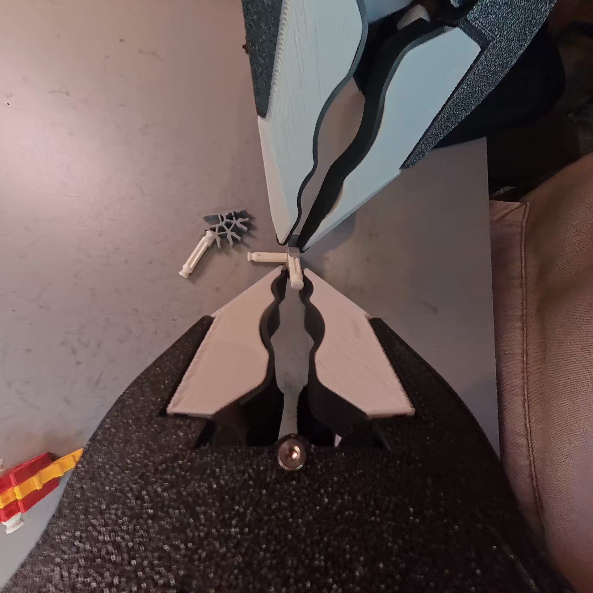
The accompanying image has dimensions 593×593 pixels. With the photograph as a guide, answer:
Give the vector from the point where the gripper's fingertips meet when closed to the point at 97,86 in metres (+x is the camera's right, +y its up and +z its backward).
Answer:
(-0.133, 0.125, -0.013)

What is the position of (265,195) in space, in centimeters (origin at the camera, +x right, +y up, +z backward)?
(-2.2, 7.1, -17.5)

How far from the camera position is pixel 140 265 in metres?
0.157

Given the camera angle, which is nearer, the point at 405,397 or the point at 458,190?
the point at 405,397

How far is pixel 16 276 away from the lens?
14.6 cm

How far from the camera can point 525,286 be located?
18.3 cm

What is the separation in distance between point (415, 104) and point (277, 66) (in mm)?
50

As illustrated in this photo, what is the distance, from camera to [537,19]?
0.250 ft

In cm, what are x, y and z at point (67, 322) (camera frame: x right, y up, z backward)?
(-13.6, -1.5, -14.7)

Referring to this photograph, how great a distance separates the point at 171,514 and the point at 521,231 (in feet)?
0.881

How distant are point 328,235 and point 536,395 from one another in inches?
6.71

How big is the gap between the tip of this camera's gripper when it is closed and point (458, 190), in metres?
0.153

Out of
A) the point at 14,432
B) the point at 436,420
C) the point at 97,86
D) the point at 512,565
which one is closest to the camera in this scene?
the point at 512,565

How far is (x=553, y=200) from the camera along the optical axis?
18.4 centimetres

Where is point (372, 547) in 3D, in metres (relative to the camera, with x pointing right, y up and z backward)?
(0.012, -0.041, -0.041)

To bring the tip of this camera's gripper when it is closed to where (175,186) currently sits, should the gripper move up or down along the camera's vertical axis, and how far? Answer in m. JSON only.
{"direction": "up", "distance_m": 0.059}

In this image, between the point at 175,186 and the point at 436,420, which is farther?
the point at 175,186

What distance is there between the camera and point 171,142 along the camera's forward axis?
169 millimetres

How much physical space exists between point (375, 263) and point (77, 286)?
7.59 inches

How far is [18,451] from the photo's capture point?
0.136 meters

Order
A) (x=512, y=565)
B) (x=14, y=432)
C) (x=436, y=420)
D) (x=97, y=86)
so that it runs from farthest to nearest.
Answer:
1. (x=97, y=86)
2. (x=14, y=432)
3. (x=436, y=420)
4. (x=512, y=565)

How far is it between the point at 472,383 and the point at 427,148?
0.163 metres

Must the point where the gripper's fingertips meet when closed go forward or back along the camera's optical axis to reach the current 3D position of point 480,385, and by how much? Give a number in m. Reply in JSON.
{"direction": "forward", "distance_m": 0.027}

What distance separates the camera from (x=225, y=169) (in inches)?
6.80

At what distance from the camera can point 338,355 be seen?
81 millimetres

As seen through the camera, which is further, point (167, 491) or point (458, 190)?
point (458, 190)

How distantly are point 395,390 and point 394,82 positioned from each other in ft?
0.329
